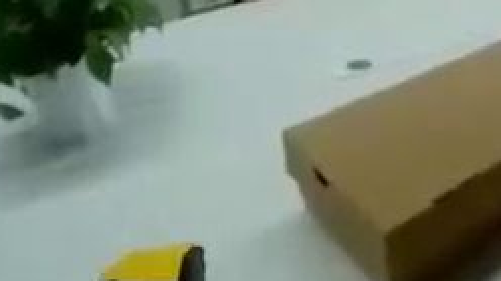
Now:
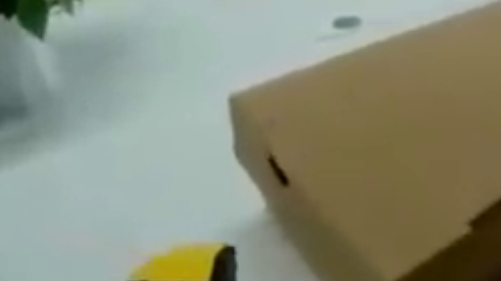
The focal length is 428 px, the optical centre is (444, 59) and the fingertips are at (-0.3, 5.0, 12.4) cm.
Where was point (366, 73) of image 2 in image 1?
[380, 111]
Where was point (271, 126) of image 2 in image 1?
[315, 149]
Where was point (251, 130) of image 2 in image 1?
[300, 153]
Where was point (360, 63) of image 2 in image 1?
[376, 105]
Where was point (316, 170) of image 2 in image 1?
[347, 173]
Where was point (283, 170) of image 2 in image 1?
[325, 176]
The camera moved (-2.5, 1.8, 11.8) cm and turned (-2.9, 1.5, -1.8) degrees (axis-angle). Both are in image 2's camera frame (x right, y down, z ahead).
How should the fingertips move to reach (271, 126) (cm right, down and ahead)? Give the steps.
In image 1: (315, 149)
Lens distortion: too large to triangulate
Depth ≈ 20.0 cm
Right of the camera ≈ -8.7 cm
Down from the camera ≈ 3.3 cm
Offset = (right, down, depth) - fingertips = (-8.7, 3.3, 20.0) - (-0.3, 5.0, 12.4) = (-8.4, -1.7, 7.6) cm
Between the fingers? no
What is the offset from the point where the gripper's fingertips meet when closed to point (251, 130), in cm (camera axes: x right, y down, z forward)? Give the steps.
In image 1: (300, 153)
Lens distortion: too large to triangulate
Depth ≈ 20.4 cm
Right of the camera ≈ -10.0 cm
Down from the camera ≈ 3.7 cm
Offset = (right, down, depth) - fingertips = (-10.0, 3.7, 20.4) - (-0.3, 5.0, 12.4) = (-9.7, -1.3, 8.0) cm
Between the fingers? no
